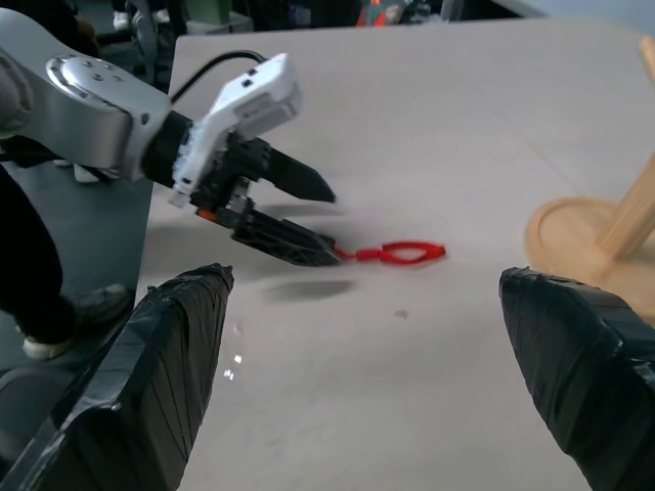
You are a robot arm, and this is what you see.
[INFO] camera range to the surface at column 293, row 194: 12.4 inches
[INFO] estimated depth of the surface at column 291, row 114: 9.1 inches
[INFO] the surface at column 568, row 338 z-depth: 2.8 inches
[INFO] the surface at column 145, row 266 behind the surface at column 183, row 335 (depth): 8.6 inches
[INFO] camera-to-surface at column 163, row 461 distance: 2.5 inches
